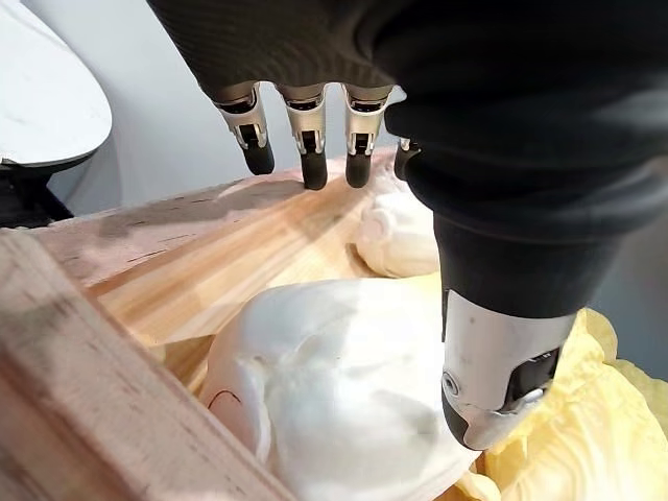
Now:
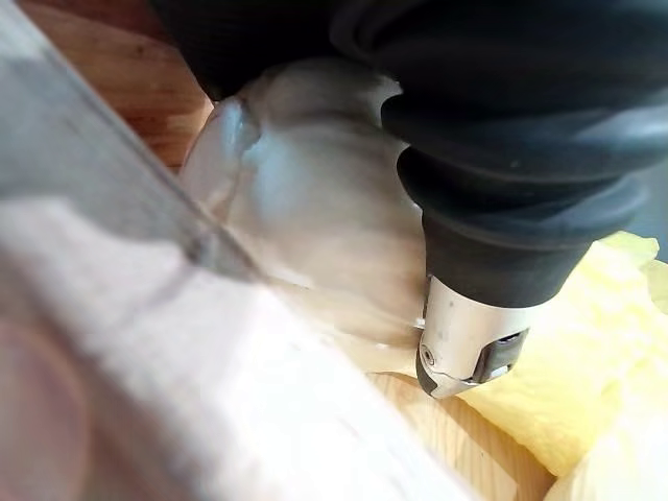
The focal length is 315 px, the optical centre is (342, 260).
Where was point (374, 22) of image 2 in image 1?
on the gripper
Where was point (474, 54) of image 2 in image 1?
on the gripper
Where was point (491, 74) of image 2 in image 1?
on the gripper
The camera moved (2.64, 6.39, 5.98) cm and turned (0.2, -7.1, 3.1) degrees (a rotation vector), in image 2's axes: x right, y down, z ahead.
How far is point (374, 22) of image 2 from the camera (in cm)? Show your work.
Match in image 1: it moves with the camera, so can't triangulate
Depth ~ 6.5 cm
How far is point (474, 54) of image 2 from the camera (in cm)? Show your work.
Match in image 1: it moves with the camera, so can't triangulate
Depth ~ 5.6 cm
